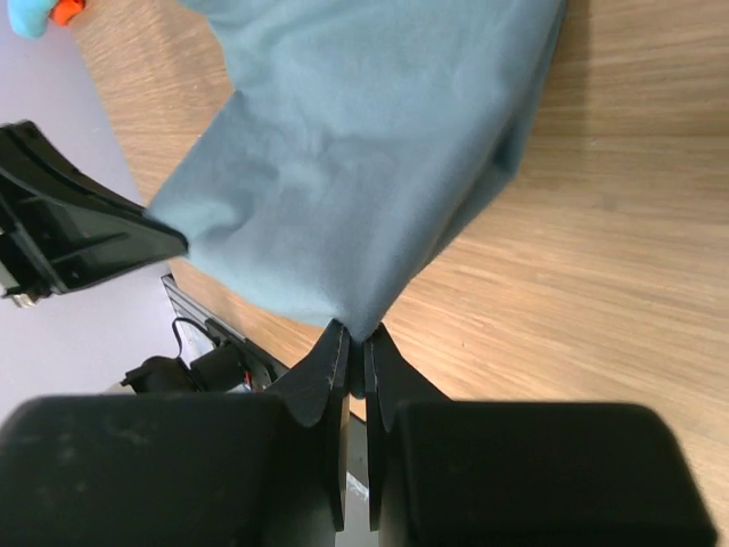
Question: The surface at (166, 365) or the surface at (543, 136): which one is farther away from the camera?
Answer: The surface at (166, 365)

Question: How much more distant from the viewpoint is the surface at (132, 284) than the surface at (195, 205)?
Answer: 54.5 centimeters

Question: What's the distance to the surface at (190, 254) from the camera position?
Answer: 29.8 centimeters

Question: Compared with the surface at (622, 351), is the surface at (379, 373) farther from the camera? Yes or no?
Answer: No

